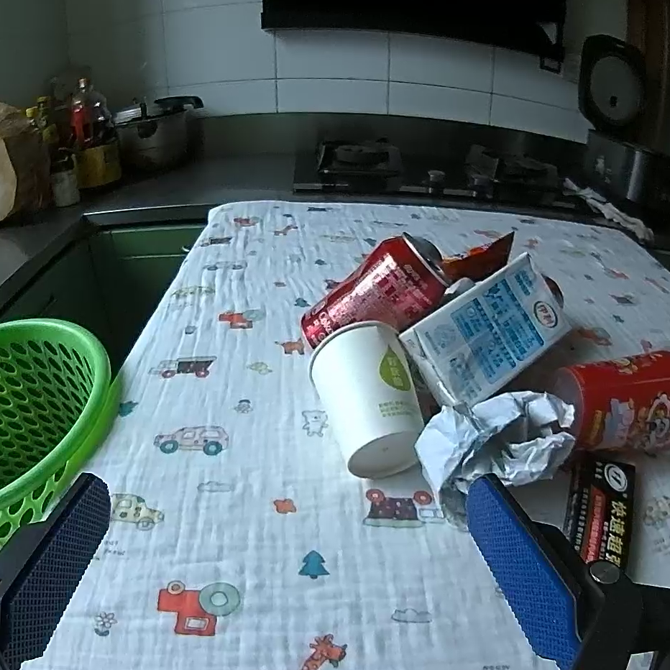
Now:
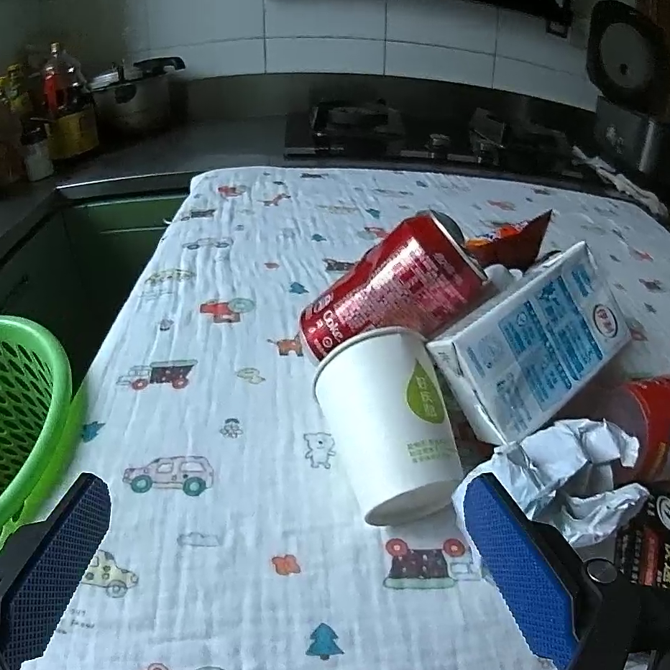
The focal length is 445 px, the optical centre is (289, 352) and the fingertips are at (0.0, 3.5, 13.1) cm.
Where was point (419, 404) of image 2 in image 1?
[389, 376]
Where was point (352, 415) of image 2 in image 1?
[336, 386]
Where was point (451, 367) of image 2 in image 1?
[417, 352]
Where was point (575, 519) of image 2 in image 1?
[513, 459]
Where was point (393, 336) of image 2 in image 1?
[370, 327]
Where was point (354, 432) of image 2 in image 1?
[337, 398]
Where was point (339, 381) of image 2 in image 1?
[327, 361]
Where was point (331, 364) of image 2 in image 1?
[322, 351]
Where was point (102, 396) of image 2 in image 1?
[136, 383]
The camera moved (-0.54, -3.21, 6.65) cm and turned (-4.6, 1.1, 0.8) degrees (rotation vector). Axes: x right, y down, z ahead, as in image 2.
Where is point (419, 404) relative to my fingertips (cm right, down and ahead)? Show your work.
Match in image 1: (389, 376)
Lens distortion: small
Without the rotation = (389, 376) rotated by (4.6, -1.1, -0.8) degrees = (380, 339)
Parallax in y = 339 - 404 = -65 px
Pixels from centre = 339 - 352 = -13 px
Depth = (focal length * move down - pixels from centre * move ahead) / parallax = (445 * (-3.21) - (-13) * 6.65) / (-65) = (-1428.45 - (-86.45)) / (-65) = -1342 / (-65) = 20.6 cm
Right of the camera: about 6.3 cm
Down from the camera: about 2.5 cm
From the fingertips = (right, down, depth) - fingertips = (6.3, 2.5, 20.6) - (0.0, 3.5, 13.1) = (6.3, -1.0, 7.5) cm
Between the fingers? no
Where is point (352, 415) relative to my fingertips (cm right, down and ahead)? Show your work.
Match in image 1: (336, 386)
Lens distortion: small
Without the rotation = (336, 386) rotated by (4.6, -1.1, -0.8) degrees = (327, 350)
Parallax in y = 350 - 415 = -65 px
Pixels from centre = 350 - 352 = -2 px
Depth = (focal length * move down - pixels from centre * move ahead) / parallax = (445 * (-3.21) - (-2) * 6.65) / (-65) = (-1428.45 - (-13.3)) / (-65) = -1415.15 / (-65) = 21.8 cm
Right of the camera = (x - centre x) * depth / focal length = (352 - 289) * 21.8 / 445 = 3.1 cm
Down from the camera = (y - centre y) * depth / focal length = (415 - 352) * 21.8 / 445 = 3.1 cm
From the fingertips = (right, down, depth) - fingertips = (3.1, 3.1, 21.8) - (0.0, 3.5, 13.1) = (3.1, -0.4, 8.7) cm
Between the fingers? no
